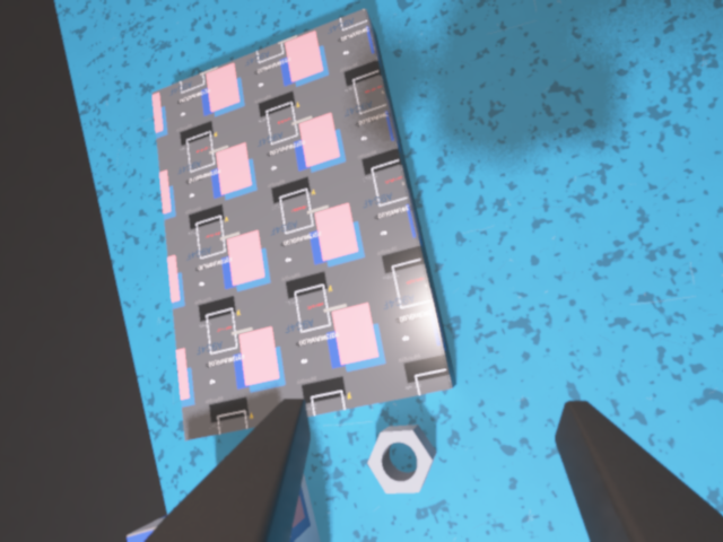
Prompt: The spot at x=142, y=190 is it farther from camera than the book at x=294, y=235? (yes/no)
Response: Yes.

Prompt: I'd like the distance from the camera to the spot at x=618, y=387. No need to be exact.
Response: 22cm.

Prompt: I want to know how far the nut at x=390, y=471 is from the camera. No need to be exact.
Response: 24cm.

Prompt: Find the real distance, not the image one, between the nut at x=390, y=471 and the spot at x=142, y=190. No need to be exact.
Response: 28cm.

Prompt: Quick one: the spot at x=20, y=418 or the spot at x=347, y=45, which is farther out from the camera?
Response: The spot at x=20, y=418.

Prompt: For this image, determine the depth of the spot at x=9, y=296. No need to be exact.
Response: 148cm.

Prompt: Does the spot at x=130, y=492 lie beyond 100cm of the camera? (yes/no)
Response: Yes.

